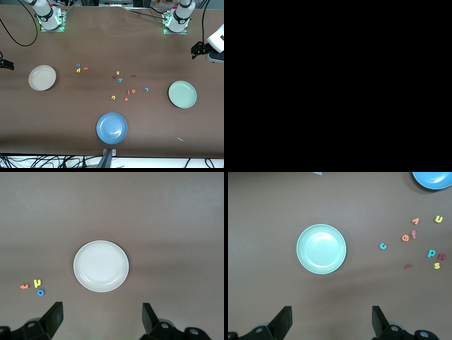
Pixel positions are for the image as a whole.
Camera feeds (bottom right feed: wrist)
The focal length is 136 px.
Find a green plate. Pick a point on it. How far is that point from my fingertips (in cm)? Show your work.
Where the fingertips would meet: pixel (332, 308), depth ≈ 16.4 cm
Green plate: pixel (321, 248), depth ≈ 55.4 cm
Forward = object depth - fingertip depth = 55.4 - 16.4 = 39.0 cm
Right of the fingertips ≈ -6.9 cm
Down from the fingertips ≈ -9.8 cm
Straight-line distance = √(forward² + right² + down²) = √(39.0² + (-6.9)² + (-9.8)²) = 40.8 cm
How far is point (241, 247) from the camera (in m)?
0.56
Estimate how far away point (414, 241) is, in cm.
55.0
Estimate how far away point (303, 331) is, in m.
0.60
